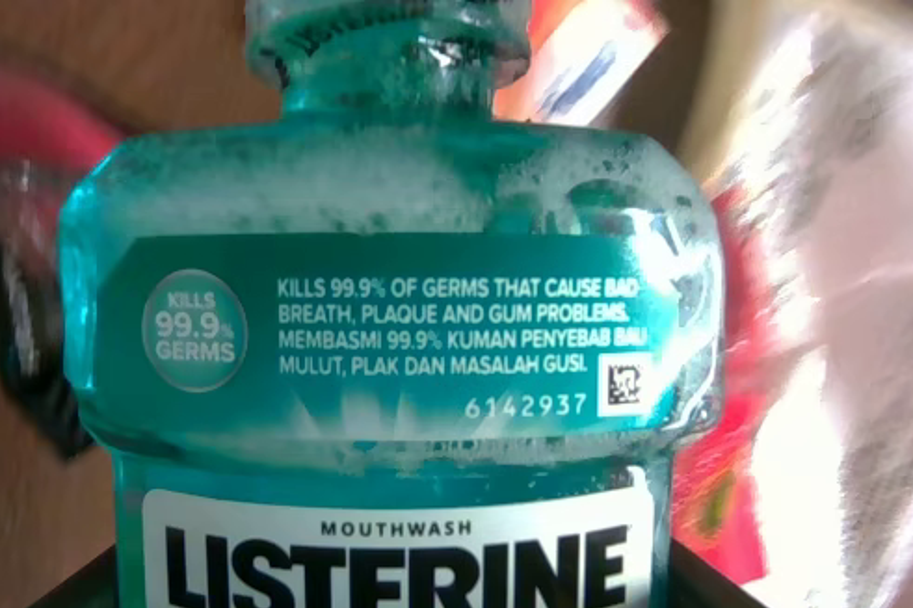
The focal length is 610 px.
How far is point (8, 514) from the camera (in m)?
0.17
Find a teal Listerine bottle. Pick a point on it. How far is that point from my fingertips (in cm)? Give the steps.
Where the fingertips would meet: pixel (389, 549), depth ~ 9.5 cm
Teal Listerine bottle: pixel (391, 285), depth ~ 5.8 cm
Ahead = object depth - fingertip depth = 5.8 - 9.5 = -3.7 cm
Right of the fingertips ~ 0.1 cm
Down from the fingertips ~ -3.9 cm
Distance = sqrt(ahead**2 + right**2 + down**2) = sqrt((-3.7)**2 + 0.1**2 + (-3.9)**2) = 5.4 cm
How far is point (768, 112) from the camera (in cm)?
16.8
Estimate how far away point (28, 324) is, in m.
0.16
